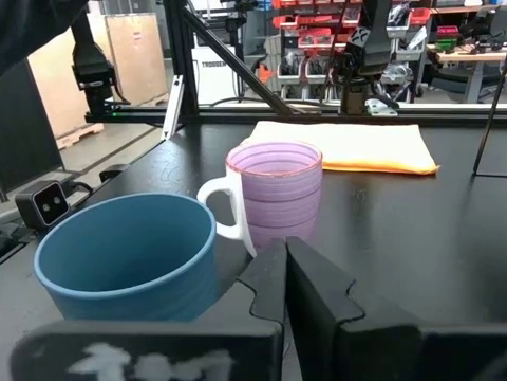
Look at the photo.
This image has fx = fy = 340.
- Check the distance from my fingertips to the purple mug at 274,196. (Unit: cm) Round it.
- Looks like 17 centimeters.
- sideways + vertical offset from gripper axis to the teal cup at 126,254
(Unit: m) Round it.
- To center the teal cup at 126,254 on the tool axis, the gripper moves 0.09 meters to the left and 0.05 meters down.
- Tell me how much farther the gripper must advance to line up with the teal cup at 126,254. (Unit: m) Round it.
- Around 0.09 meters to go.
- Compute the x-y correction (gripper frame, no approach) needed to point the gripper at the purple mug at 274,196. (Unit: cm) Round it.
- Go 1 centimeter to the right and 4 centimeters down.
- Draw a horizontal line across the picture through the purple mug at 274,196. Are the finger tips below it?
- Yes.
